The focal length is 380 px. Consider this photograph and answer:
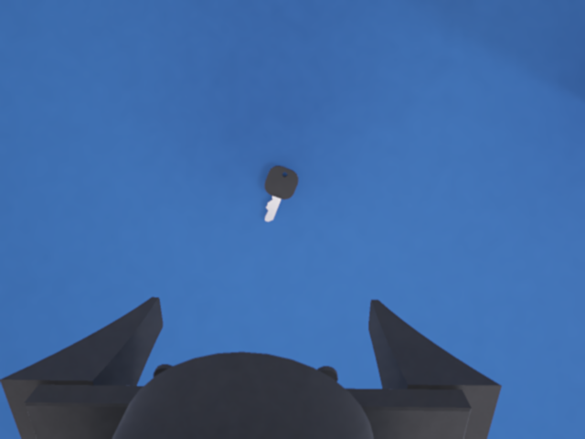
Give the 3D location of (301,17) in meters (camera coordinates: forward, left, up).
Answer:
(0.257, -0.006, 0.137)

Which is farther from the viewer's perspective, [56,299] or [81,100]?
[56,299]

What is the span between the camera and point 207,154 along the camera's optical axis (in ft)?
0.950

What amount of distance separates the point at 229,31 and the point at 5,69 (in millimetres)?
164

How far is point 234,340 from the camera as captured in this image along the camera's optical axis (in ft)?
1.140

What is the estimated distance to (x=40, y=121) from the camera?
0.929ft

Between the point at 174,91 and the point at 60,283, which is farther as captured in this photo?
the point at 60,283

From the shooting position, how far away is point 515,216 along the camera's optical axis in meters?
0.303

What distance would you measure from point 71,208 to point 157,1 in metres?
0.170

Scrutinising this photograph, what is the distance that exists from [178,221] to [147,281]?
2.51 inches

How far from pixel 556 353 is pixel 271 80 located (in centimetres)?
34.7

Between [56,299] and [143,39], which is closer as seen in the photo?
[143,39]

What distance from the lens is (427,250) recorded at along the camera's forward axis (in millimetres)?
314

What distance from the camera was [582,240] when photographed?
0.309 m

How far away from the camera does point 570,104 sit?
274mm

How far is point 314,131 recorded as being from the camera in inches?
11.13

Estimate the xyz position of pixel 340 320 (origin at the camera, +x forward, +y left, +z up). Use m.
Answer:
(0.338, -0.043, -0.090)

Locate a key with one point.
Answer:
[279, 187]
